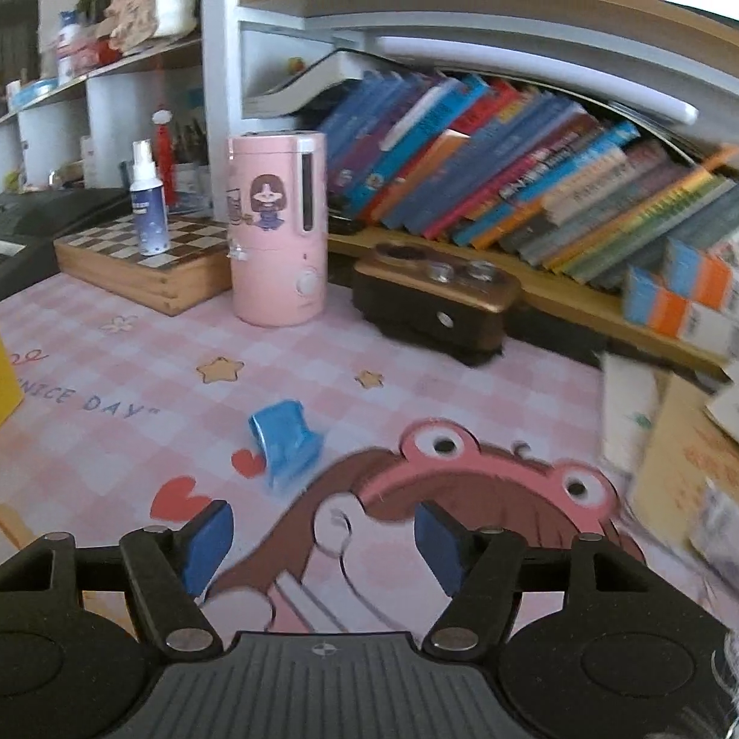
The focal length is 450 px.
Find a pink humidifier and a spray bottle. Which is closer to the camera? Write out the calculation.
Pink humidifier: pixel (276, 229), depth ~ 33.0 cm
Spray bottle: pixel (148, 199), depth ~ 37.8 cm
Depths: 33.0 < 37.8
Closer to the camera: pink humidifier
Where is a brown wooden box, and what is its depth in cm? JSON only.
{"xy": [434, 301], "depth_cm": 32.9}
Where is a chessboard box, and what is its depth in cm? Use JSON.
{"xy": [145, 260], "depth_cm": 40.4}
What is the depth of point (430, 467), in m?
0.253
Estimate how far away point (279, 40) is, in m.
0.457
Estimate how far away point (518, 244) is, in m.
0.422
